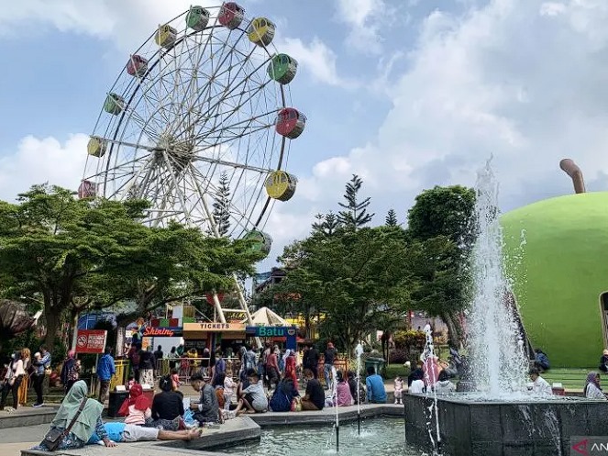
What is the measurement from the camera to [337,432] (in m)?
8.34

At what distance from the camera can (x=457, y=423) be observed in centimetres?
695

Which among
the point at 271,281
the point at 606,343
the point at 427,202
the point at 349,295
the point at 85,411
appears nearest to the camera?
the point at 85,411

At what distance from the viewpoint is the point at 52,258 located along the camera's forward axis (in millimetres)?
13216

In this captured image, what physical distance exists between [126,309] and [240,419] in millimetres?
15166

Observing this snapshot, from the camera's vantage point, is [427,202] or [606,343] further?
[427,202]

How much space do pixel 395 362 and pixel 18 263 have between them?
23576 millimetres

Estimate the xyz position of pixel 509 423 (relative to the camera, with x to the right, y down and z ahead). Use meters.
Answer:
(2.45, 2.33, 6.65)

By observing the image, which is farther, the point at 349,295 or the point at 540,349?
the point at 349,295

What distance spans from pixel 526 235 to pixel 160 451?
656 inches

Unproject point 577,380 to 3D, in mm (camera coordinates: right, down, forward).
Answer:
(8096, 4511, 16494)

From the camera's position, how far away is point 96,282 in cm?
1712

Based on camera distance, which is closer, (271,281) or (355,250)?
(355,250)

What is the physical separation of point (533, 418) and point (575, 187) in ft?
68.1

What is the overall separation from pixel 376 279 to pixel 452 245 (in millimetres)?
7844

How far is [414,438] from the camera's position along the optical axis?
323 inches

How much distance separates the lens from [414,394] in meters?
8.45

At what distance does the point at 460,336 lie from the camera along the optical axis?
31.8 m

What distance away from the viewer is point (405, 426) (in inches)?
341

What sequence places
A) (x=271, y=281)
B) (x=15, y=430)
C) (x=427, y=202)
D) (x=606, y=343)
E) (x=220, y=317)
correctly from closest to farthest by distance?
(x=15, y=430) → (x=606, y=343) → (x=220, y=317) → (x=427, y=202) → (x=271, y=281)

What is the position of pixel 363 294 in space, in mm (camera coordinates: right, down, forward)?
(2389, 2645, 22471)

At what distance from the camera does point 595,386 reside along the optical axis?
9.83 m

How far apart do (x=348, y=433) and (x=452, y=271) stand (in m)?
20.0
